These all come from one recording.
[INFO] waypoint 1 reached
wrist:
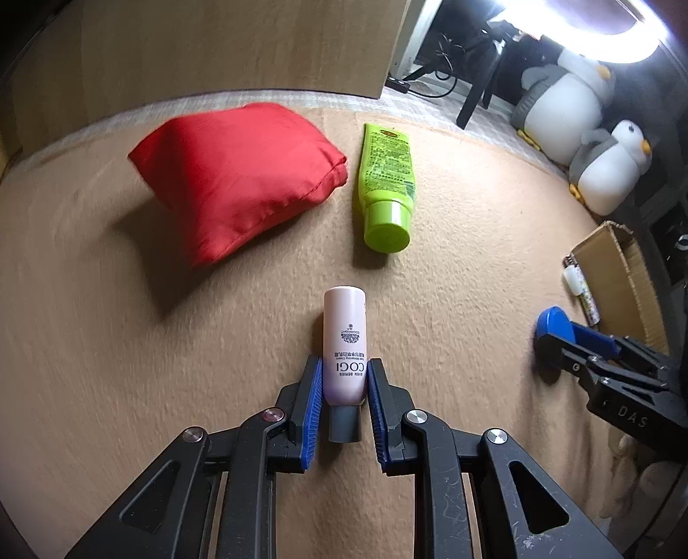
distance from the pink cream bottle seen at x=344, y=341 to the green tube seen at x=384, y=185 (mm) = 108
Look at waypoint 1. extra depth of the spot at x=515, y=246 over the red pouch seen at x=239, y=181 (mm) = 90
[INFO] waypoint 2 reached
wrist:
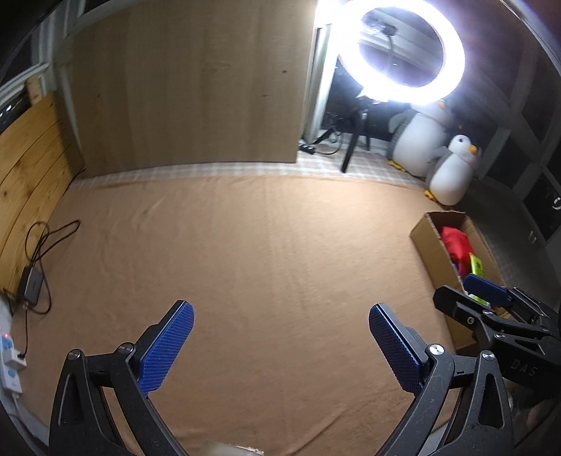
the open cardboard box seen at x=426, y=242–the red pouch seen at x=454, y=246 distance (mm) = 69
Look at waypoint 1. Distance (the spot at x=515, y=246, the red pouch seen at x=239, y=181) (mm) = 225
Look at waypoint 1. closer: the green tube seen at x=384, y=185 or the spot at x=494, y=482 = spot at x=494, y=482
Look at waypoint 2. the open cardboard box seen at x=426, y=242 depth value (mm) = 340
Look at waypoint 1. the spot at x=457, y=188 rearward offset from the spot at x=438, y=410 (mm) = 88
